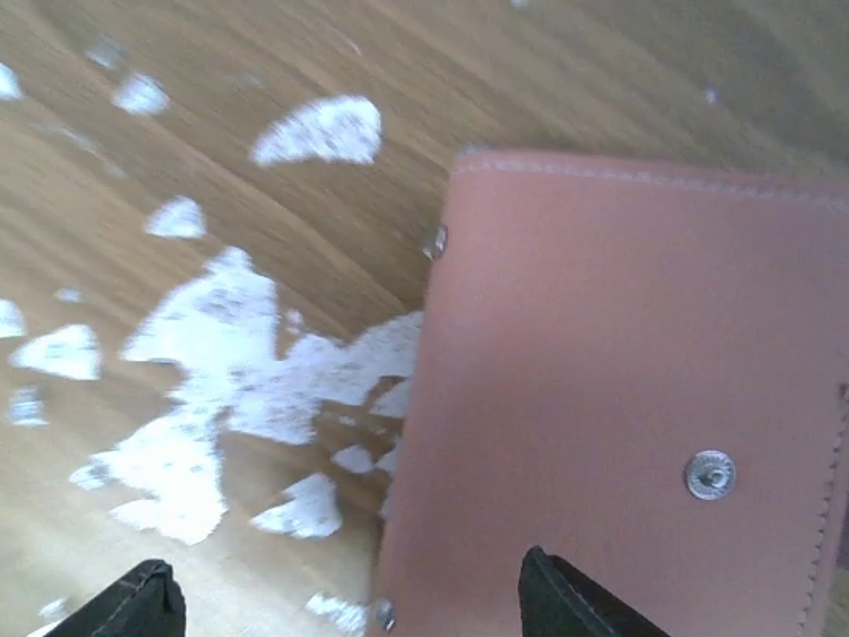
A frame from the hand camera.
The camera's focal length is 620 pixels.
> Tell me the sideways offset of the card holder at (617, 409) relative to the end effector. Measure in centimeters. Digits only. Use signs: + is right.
+4.7
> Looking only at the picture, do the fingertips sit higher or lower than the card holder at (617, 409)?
lower
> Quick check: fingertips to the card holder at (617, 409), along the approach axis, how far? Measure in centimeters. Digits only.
2.4
